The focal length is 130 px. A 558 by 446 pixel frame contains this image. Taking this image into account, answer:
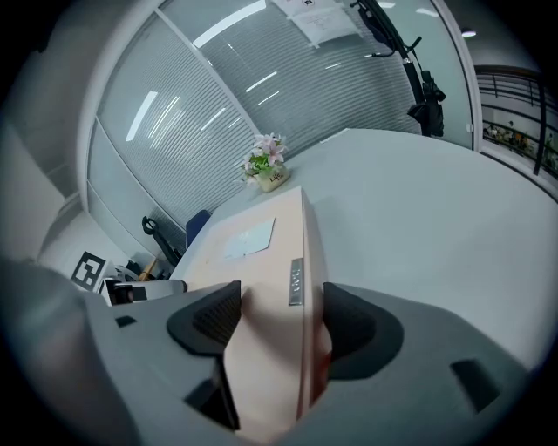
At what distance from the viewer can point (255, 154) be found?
1.310ft

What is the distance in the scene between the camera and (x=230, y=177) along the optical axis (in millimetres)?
813

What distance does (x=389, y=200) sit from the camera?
0.153m

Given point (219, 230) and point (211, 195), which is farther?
point (211, 195)

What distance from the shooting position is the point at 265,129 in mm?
647

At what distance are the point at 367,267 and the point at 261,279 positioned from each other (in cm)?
10.6

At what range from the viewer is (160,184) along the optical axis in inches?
32.57

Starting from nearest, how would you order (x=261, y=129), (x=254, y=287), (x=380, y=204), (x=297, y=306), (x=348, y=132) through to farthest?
(x=297, y=306)
(x=254, y=287)
(x=380, y=204)
(x=348, y=132)
(x=261, y=129)

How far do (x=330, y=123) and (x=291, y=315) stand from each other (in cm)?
84.1

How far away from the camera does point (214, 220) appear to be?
0.661 metres

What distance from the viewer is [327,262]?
14.8 centimetres

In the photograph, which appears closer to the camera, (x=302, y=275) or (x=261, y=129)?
(x=302, y=275)

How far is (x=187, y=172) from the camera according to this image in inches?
30.77

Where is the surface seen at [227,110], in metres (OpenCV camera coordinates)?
(-0.293, -0.602, 0.573)

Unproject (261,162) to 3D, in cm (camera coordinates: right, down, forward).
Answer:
(-5.9, -17.5, 38.5)

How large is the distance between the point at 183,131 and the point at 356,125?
1041mm

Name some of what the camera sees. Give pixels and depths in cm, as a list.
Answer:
- small metal strip [296,281]: 8.9 cm

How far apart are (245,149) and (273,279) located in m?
0.790
